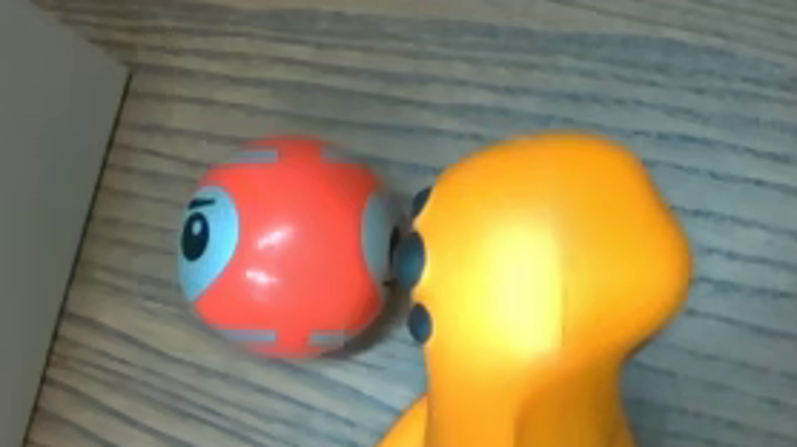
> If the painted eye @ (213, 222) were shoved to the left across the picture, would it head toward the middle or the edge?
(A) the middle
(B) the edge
B
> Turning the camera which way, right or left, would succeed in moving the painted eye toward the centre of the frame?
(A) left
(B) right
A
